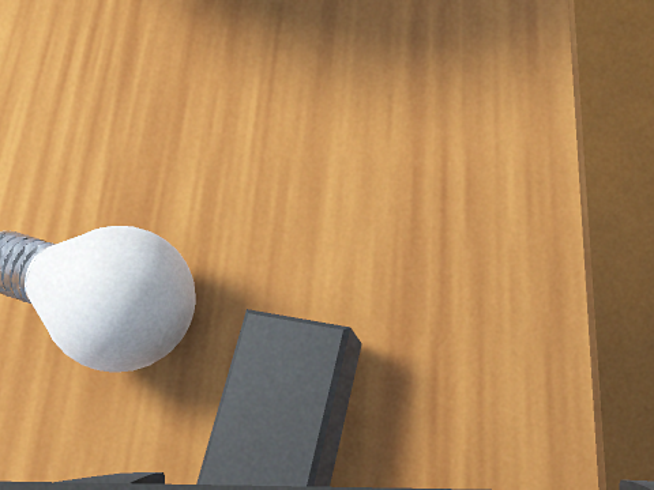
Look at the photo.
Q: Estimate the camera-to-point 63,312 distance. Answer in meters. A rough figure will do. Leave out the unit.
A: 0.17
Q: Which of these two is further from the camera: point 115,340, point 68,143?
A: point 68,143
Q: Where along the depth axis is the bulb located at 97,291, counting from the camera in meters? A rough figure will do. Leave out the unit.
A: 0.16
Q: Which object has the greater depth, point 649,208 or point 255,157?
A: point 649,208
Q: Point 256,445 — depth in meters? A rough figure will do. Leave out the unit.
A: 0.16
